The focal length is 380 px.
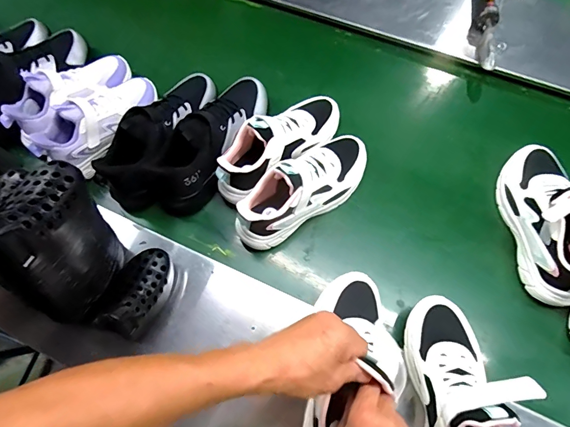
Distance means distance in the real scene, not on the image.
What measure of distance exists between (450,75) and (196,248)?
593 mm

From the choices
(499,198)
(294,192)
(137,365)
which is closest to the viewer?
(137,365)

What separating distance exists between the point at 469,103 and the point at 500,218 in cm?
23.8

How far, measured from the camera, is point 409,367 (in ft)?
1.73

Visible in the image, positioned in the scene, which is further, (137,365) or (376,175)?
(376,175)

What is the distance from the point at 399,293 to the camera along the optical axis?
2.042 feet

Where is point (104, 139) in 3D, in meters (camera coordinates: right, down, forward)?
(-0.324, -0.133, 0.682)

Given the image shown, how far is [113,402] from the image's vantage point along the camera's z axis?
0.29 m

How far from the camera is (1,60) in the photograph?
0.69 meters

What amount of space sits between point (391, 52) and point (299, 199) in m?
0.42

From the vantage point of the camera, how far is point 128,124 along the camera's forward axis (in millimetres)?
609

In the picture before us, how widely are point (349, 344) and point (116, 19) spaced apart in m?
0.92

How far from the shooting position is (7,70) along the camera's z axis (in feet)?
2.28

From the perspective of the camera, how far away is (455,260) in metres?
0.64

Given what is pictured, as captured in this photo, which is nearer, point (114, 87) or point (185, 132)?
point (185, 132)

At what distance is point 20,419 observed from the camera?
26.2cm

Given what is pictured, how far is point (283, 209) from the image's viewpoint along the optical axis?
1.889 ft

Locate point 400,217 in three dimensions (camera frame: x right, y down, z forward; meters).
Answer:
(0.203, 0.007, 0.670)

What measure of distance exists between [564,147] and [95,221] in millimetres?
800

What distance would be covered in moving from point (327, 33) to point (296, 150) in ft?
1.00

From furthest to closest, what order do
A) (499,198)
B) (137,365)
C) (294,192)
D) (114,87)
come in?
(114,87), (499,198), (294,192), (137,365)

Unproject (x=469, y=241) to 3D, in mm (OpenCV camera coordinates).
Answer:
(315, 48, 649)

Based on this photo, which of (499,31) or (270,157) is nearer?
(270,157)
